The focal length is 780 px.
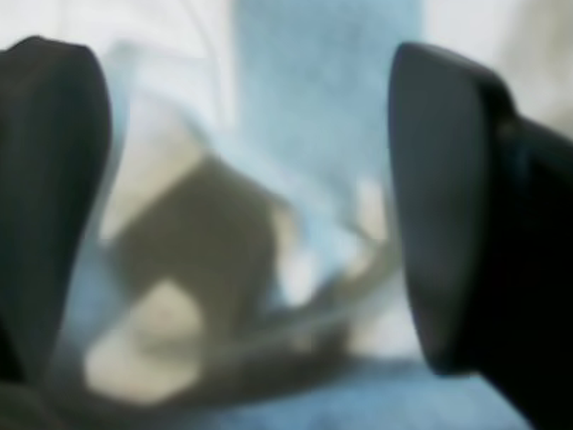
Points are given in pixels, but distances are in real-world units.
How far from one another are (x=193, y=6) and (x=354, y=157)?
0.158 ft

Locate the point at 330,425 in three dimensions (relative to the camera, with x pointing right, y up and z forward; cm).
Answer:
(0.8, -4.1, 16.4)

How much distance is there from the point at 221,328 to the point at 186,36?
61 mm

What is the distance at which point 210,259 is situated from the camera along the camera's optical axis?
0.161 metres

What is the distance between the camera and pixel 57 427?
159 millimetres

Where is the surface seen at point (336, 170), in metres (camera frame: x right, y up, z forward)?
(0.010, 0.010, 0.170)

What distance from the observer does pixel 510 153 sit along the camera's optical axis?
0.084m

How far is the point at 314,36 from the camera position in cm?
16.7

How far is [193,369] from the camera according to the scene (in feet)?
0.516

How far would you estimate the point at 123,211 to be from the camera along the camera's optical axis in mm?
158

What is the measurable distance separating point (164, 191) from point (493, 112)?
87 millimetres

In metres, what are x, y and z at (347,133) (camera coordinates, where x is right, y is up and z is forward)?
(0.013, 0.018, 0.170)

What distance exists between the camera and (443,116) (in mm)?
95

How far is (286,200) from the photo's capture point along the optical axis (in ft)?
0.537

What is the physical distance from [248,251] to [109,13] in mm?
57

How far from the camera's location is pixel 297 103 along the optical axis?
16.8cm
